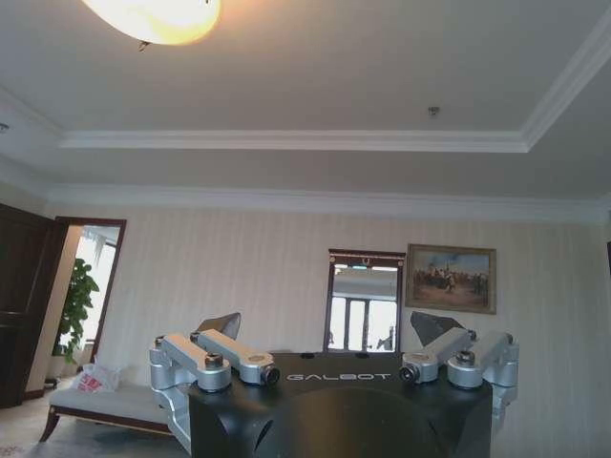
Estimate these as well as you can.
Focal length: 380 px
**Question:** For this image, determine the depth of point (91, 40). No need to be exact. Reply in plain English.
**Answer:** Somewhere near 2.1 meters.

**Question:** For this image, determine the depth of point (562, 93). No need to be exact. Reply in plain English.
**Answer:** Somewhere near 2.2 meters.

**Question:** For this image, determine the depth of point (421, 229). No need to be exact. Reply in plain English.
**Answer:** Somewhere near 3.5 meters.

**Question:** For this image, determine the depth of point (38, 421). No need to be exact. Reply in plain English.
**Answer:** Somewhere near 3.4 meters.

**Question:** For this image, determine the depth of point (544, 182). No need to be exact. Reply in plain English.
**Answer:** Somewhere near 3.1 meters.

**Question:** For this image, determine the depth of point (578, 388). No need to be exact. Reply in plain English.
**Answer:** Somewhere near 3.0 meters.

